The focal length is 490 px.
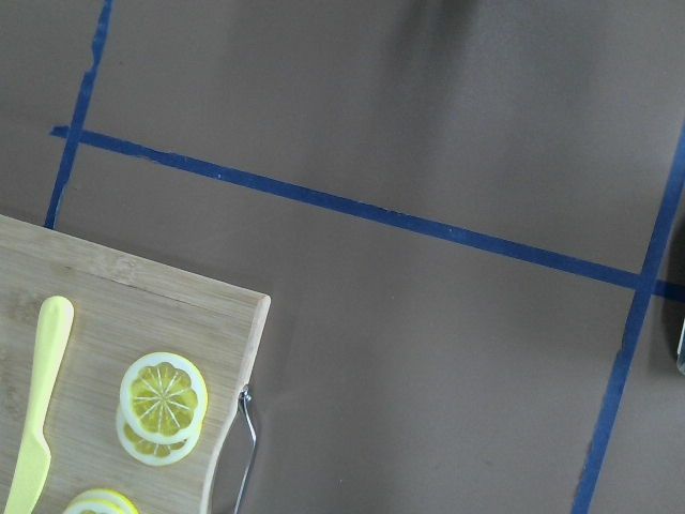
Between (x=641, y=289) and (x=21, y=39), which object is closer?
(x=641, y=289)

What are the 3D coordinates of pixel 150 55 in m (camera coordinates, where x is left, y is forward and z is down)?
(0.138, 0.351, -0.142)

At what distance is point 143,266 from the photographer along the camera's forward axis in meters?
0.334

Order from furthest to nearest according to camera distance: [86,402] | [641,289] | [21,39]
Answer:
[21,39]
[86,402]
[641,289]

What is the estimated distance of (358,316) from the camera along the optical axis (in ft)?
1.096

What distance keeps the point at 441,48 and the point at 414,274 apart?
0.151 metres

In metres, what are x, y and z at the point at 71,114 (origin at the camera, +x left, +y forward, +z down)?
(0.197, 0.358, -0.102)

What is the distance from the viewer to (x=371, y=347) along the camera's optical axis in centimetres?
33.3

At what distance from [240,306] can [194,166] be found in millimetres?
105

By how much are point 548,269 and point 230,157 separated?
22.6cm

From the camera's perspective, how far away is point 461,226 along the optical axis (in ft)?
1.073

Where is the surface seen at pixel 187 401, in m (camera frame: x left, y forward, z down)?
(0.101, 0.322, 0.095)

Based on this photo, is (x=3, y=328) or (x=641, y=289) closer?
(x=641, y=289)

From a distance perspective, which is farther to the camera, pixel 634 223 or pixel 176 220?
pixel 176 220

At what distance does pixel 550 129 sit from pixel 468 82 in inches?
2.42

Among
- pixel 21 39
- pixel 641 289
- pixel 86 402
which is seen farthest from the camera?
pixel 21 39

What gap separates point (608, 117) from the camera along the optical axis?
318 millimetres

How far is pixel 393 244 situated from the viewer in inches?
13.07

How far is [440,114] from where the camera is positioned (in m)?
0.329

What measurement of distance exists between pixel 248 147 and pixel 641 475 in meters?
0.336

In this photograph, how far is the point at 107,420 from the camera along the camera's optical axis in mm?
333

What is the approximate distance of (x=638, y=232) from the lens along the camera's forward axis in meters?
0.315

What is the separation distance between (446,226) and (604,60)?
146 millimetres
